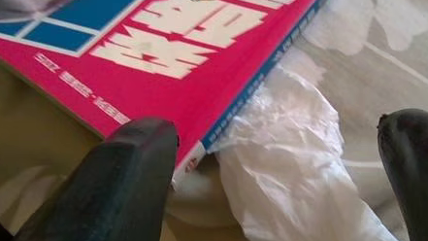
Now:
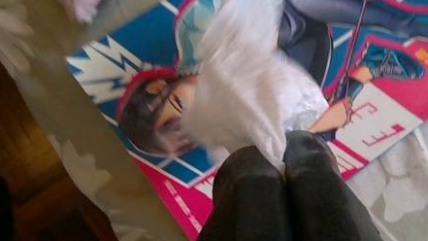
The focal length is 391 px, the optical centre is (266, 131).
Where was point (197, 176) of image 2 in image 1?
[90, 37]
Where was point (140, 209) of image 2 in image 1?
[18, 142]
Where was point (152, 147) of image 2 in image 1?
[1, 10]
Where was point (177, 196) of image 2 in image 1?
[62, 73]
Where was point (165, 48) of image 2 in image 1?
out of view
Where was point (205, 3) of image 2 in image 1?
out of view
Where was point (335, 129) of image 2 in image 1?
out of view
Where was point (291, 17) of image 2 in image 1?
out of view
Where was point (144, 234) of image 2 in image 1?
[39, 188]
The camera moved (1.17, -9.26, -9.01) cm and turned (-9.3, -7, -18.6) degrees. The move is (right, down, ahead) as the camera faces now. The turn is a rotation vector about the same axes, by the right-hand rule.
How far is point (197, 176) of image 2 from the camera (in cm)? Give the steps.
Same point in image 1: (90, 37)
Lens distortion: small
Without the rotation = (90, 37) rotated by (9.3, 7, 18.6) degrees = (184, -73)
Parallax in y = -73 − 176 = -249 px
Pixels from centre = -73 − 131 = -204 px
Depth = (focal length × move down − pixels from centre × move ahead) ÷ parallax = (391 × (-9.26) − (-204) × (-9.01)) ÷ (-249) = (-3620.66 − 1838.04) ÷ (-249) = -5458.7 ÷ (-249) = 21.9 cm
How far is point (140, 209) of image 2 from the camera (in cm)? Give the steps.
Same point in image 1: (18, 142)
Lens distortion: small
Without the rotation = (18, 142) rotated by (9.3, 7, 18.6) degrees = (94, 11)
Parallax in y = 11 − 209 = -198 px
Pixels from centre = 11 − 131 = -120 px
Depth = (focal length × move down − pixels from centre × move ahead) ÷ parallax = (391 × (-9.26) − (-120) × (-9.01)) ÷ (-198) = (-3620.66 − 1081.2) ÷ (-198) = -4701.86 ÷ (-198) = 23.7 cm
